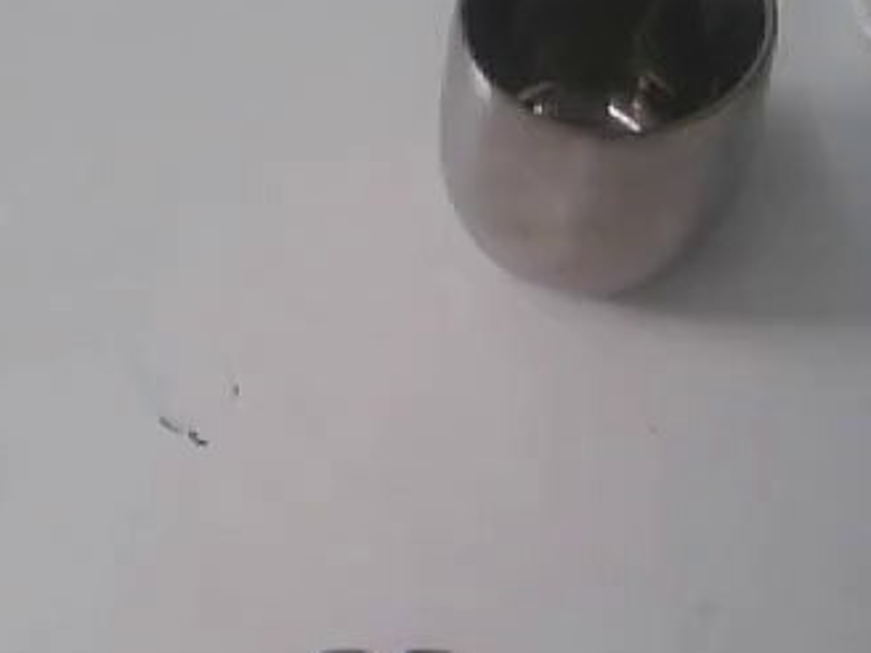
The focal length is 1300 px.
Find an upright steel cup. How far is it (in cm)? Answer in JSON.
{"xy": [609, 88], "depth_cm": 32.9}
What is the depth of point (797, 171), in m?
0.34
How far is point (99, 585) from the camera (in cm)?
29.9
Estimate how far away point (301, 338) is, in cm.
32.7
